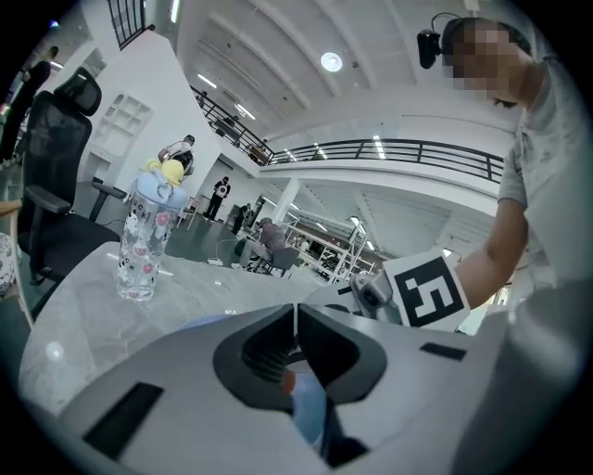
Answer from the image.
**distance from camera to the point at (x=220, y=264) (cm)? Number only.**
208.6

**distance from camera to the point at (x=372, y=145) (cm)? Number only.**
263.3

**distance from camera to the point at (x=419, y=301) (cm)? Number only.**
9.8

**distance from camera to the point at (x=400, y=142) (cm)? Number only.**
209.8

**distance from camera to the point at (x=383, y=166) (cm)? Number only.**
196.2

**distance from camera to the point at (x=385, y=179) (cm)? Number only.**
195.7

